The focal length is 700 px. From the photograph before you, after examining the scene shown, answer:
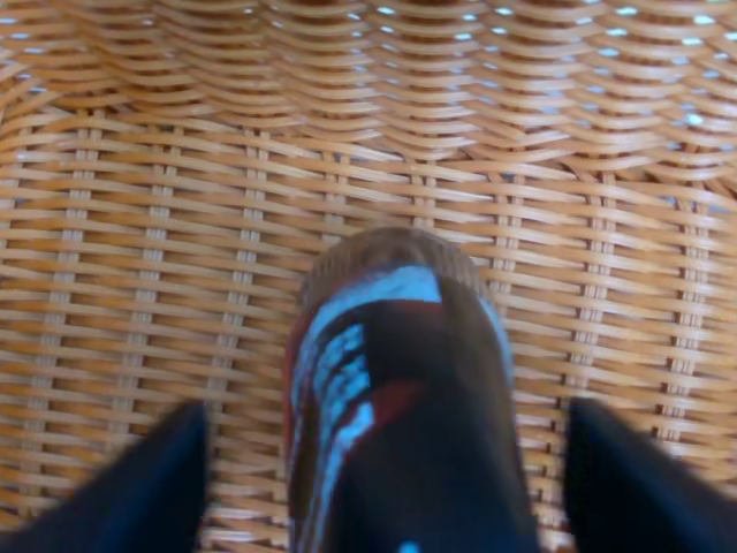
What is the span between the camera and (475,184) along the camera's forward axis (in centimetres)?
18.0

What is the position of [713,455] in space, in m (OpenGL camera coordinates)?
(0.082, -0.043, -0.169)

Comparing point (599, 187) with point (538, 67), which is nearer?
point (538, 67)

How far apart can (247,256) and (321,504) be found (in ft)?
0.352

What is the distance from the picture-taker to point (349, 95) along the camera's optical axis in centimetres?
16.6

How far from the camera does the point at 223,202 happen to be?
18.5cm

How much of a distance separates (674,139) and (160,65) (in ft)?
0.404

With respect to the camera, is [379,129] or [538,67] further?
[379,129]

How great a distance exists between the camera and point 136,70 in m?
0.174

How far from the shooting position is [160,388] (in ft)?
0.595

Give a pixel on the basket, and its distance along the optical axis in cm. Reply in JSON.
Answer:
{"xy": [137, 172], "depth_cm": 18.8}

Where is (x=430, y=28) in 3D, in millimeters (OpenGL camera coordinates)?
(12, 51, -144)

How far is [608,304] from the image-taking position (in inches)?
6.89

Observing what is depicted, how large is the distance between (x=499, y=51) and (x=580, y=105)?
0.026m

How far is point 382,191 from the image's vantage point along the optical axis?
0.598 ft

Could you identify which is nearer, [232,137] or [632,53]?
[632,53]

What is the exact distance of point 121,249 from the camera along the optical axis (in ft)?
0.611
